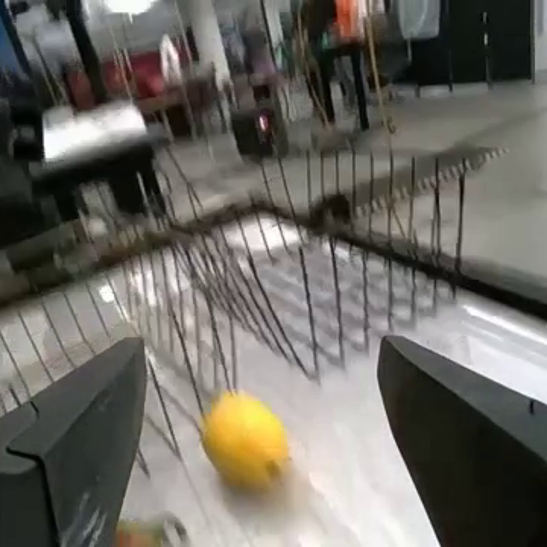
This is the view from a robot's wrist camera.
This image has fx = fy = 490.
### Find the true width of the yellow lemon at (243, 432).
[A] 3.0 cm
[B] 6.0 cm
B

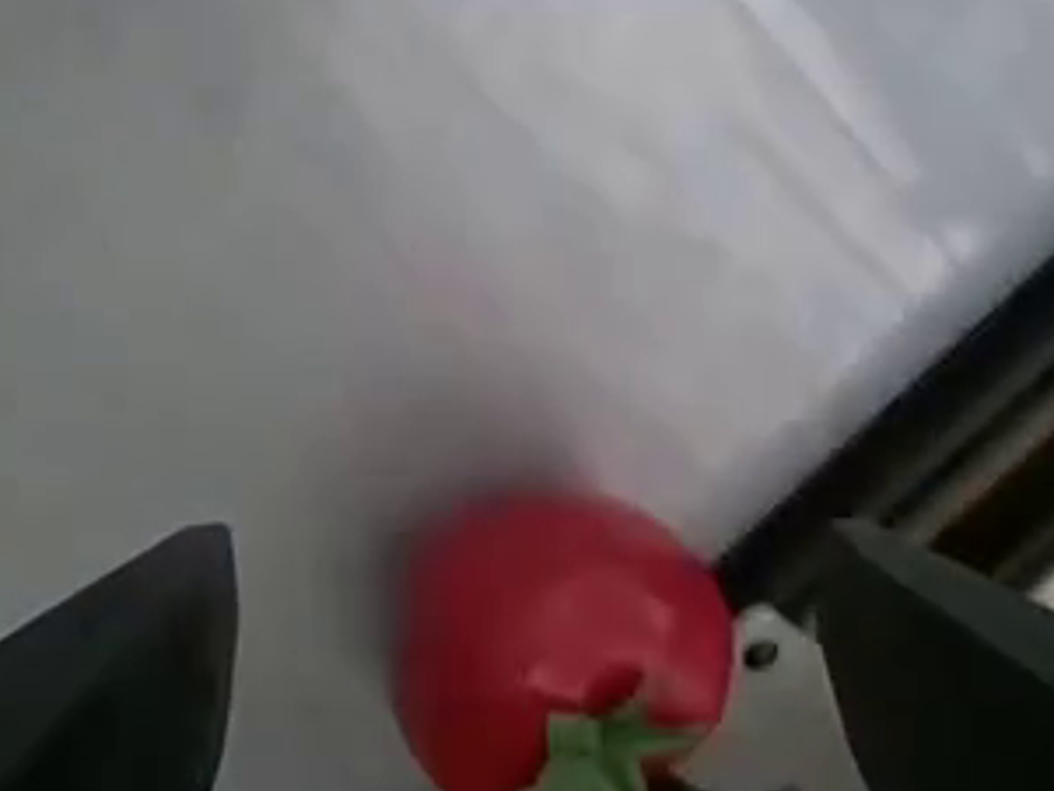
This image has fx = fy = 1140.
### Find the true width of the red fruit at (562, 610).
[A] 24.6 cm
[B] 10.1 cm
[C] 6.5 cm
[D] 15.7 cm
C

